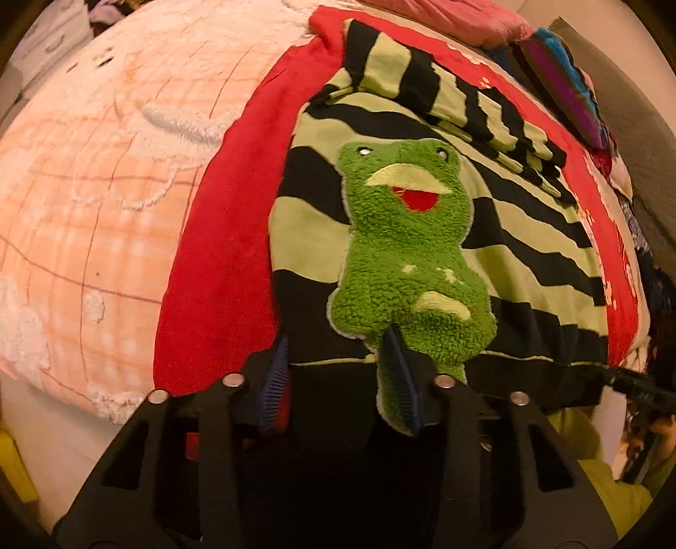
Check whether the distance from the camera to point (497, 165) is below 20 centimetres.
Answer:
no
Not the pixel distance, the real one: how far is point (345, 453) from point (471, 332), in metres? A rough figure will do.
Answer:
around 0.09 metres
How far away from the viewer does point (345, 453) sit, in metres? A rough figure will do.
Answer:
around 0.09 metres
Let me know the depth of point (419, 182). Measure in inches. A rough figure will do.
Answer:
around 7 inches
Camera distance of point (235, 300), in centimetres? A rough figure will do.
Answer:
around 12 centimetres
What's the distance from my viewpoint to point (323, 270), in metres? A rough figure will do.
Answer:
around 0.13 metres
